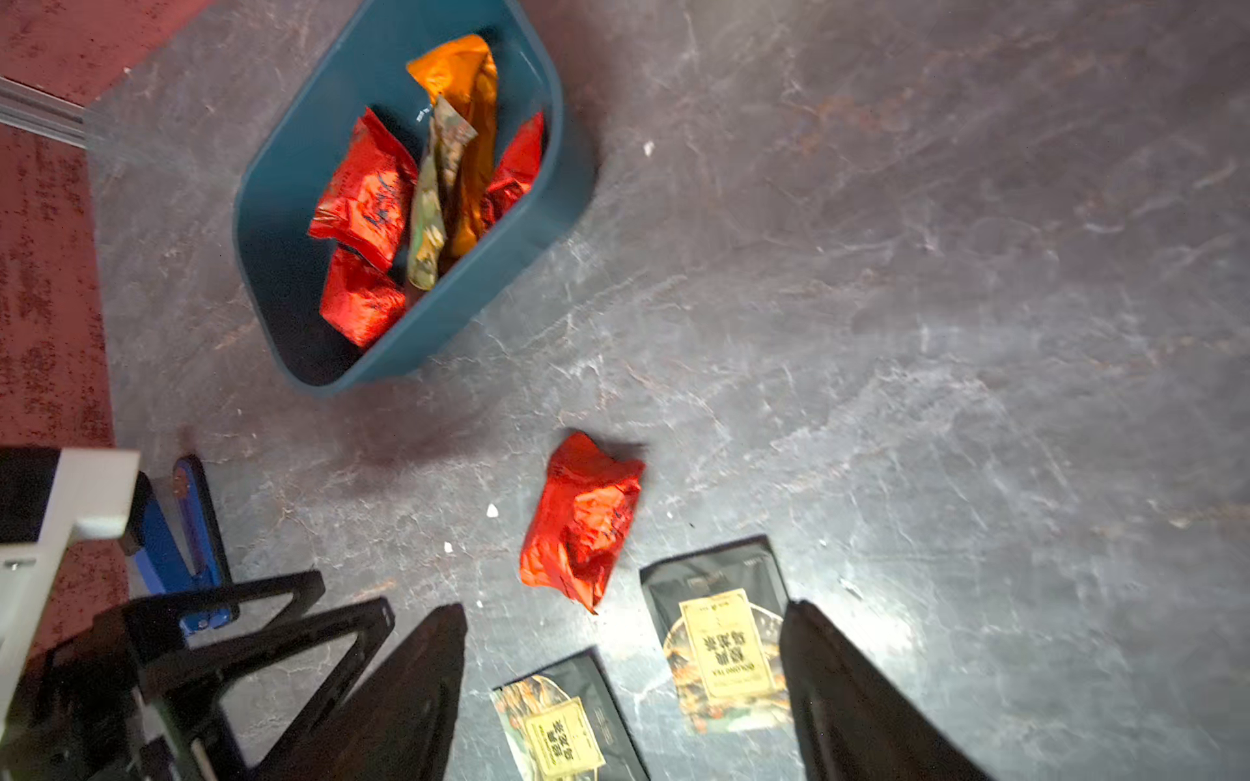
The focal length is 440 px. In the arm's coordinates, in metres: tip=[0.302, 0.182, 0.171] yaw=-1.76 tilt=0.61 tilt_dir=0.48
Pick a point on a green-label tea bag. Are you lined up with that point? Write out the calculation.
Green-label tea bag: pixel (713, 595)
Spot straight below the gripper: (733, 483)
Gap right in the image ≈ -0.009 m
Gap up in the image ≈ -0.058 m
Image right, in the arm's axes = (cos(yaw), sin(yaw)) = (cos(-1.76), sin(-1.76)) = (-0.188, -0.982)
Image up, in the arm's axes = (-sin(yaw), cos(yaw)) = (0.982, -0.188)
Move = gap right × image right + gap up × image up = -0.009 × (-0.188, -0.982) + (-0.058) × (0.982, -0.188) = (-0.055, 0.020) m
New position = tip + move = (0.302, 0.182) + (-0.055, 0.020) = (0.247, 0.202) m
Distance to move = √((-0.055)² + 0.020²) = 0.059 m
Lined up (within 0.02 m)? 0.059 ≥ 0.02, so no
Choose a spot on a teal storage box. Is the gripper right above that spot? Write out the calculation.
Teal storage box: pixel (392, 30)
Spot straight below the gripper: (733, 483)
Gap right in the image ≈ -0.195 m
Gap up in the image ≈ 0.250 m
Image right, in the arm's axes = (cos(yaw), sin(yaw)) = (cos(-1.76), sin(-1.76)) = (-0.188, -0.982)
Image up, in the arm's axes = (-sin(yaw), cos(yaw)) = (0.982, -0.188)
Move = gap right × image right + gap up × image up = -0.195 × (-0.188, -0.982) + 0.250 × (0.982, -0.188) = (0.282, 0.144) m
New position = tip + move = (0.302, 0.182) + (0.282, 0.144) = (0.584, 0.326) m
Distance to move = √(0.282² + 0.144²) = 0.317 m
Lined up (within 0.02 m)? 0.317 ≥ 0.02, so no
